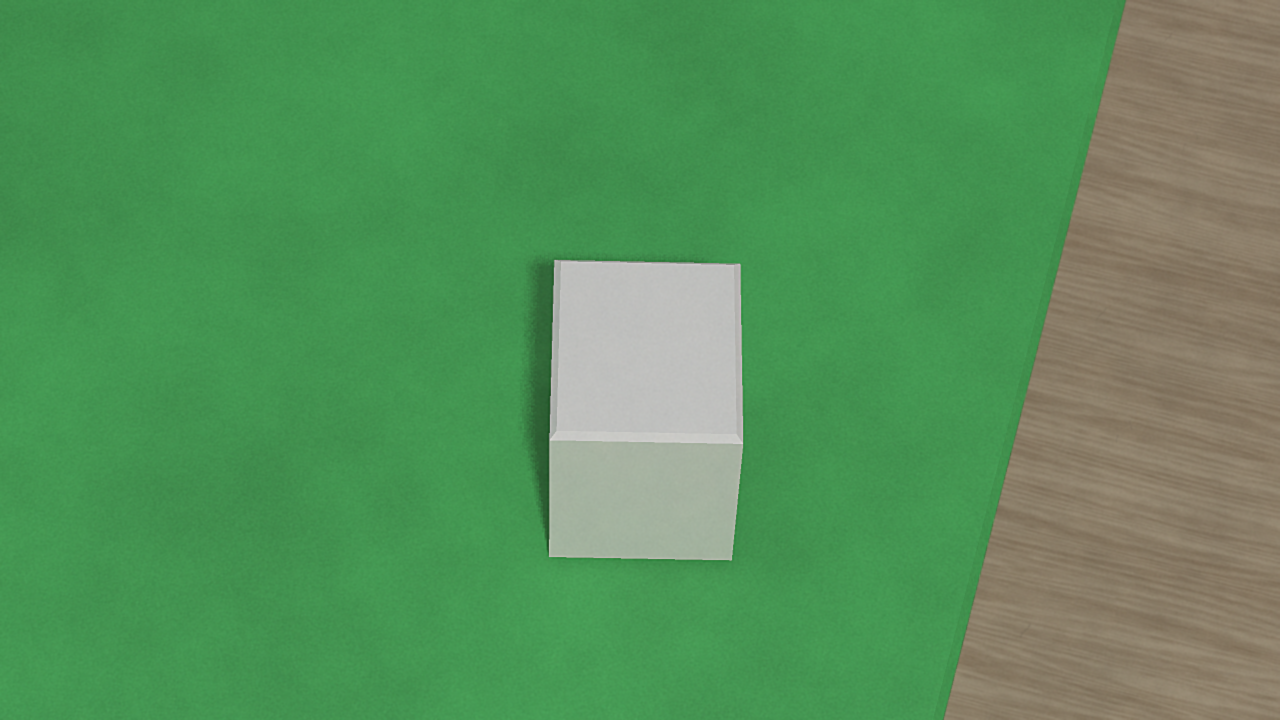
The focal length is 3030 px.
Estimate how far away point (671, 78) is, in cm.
74.4
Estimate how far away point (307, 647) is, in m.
0.651
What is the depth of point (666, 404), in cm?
62.9
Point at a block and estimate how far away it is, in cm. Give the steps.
Pixel: (645, 410)
Edge pixels: (643, 558), (649, 262)
Size in the image = √((649 - 643)² + (558 - 262)²) = 296 px
Real size ≈ 6.5 cm
Depth = focal length · real size / size in the image = 3030 · 6.5 / 296 = 66.5 cm
